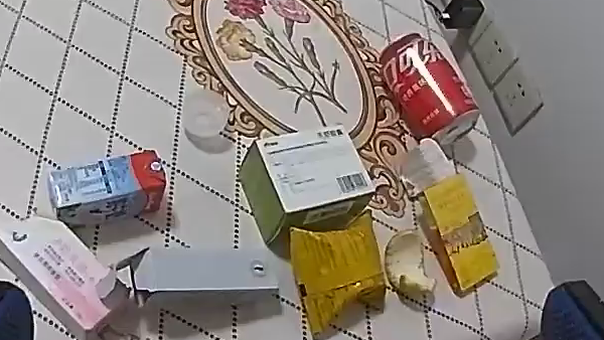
Q: Estimate the real-world distance between the grey box at x=207, y=276 and the yellow box at x=454, y=234. No need to be exact.
A: approximately 9 inches
Q: depth check: the table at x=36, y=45 vs the grey box at x=207, y=276, which is farther
A: the table
Q: Determine the distance from the green box at x=307, y=192 to the pink carton at x=63, y=271. No need to be exact.
A: approximately 8 inches
Q: What's the camera depth reading for the small milk carton at x=111, y=187? No need to be exact.
A: approximately 17 inches
Q: How far does the camera sit from the red can? No need to be exact.
A: approximately 23 inches
Q: camera to the yellow box at x=454, y=234 distance pls
No need to be exact.
A: approximately 21 inches
